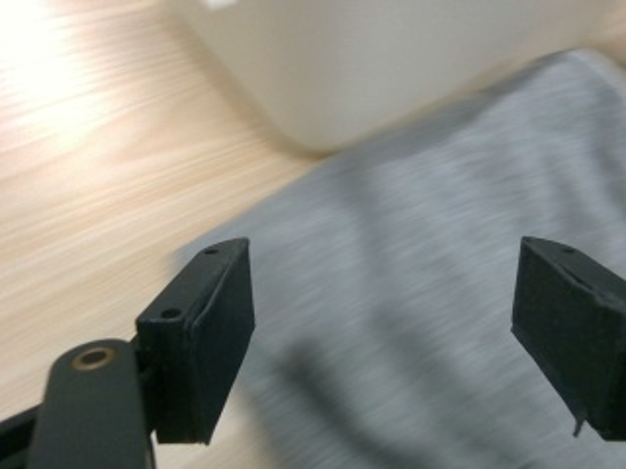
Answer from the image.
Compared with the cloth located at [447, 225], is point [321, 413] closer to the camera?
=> yes
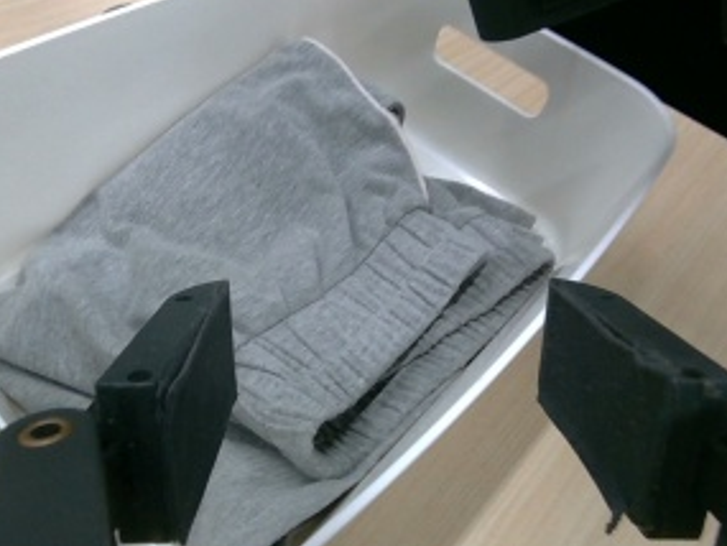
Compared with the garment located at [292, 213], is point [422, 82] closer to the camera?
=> no
